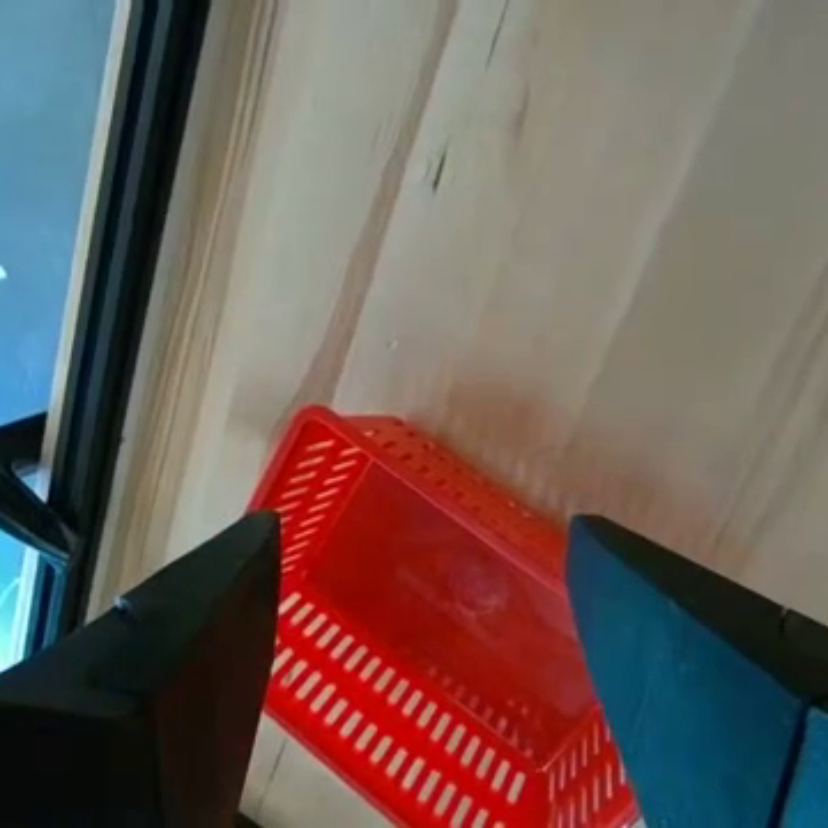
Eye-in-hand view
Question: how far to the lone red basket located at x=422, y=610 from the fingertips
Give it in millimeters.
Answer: ~196 mm

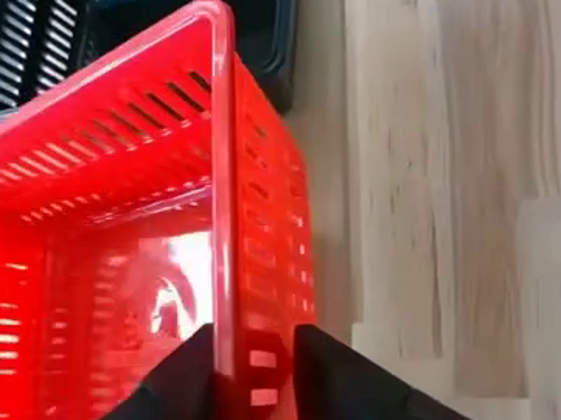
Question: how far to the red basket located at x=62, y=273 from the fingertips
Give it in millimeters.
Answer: ~155 mm

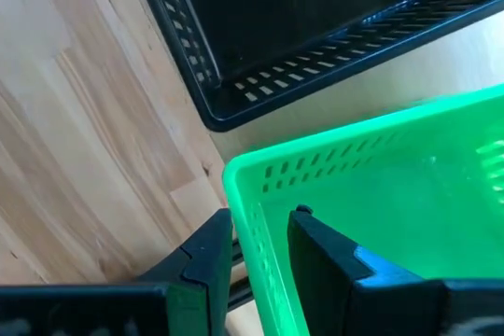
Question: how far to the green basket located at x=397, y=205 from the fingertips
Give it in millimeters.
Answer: ~97 mm

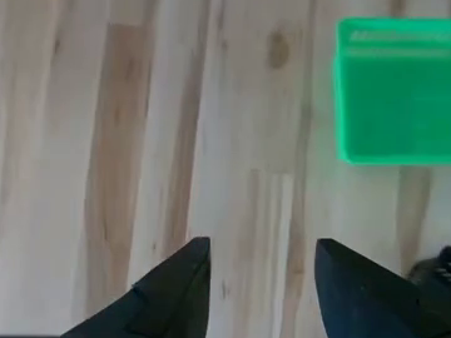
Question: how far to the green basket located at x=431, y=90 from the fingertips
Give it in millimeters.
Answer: ~324 mm

